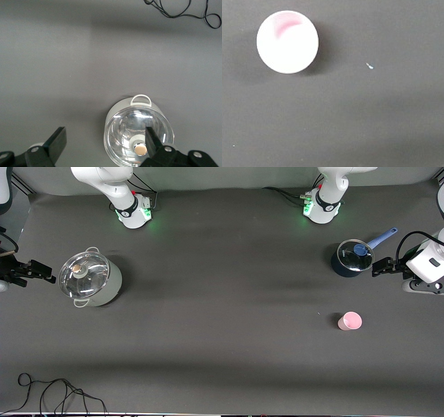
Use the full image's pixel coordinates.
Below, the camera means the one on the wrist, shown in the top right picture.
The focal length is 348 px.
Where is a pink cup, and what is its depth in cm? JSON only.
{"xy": [287, 41], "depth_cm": 50.2}
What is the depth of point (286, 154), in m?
0.556
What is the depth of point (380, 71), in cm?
52.0
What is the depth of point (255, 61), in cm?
51.6
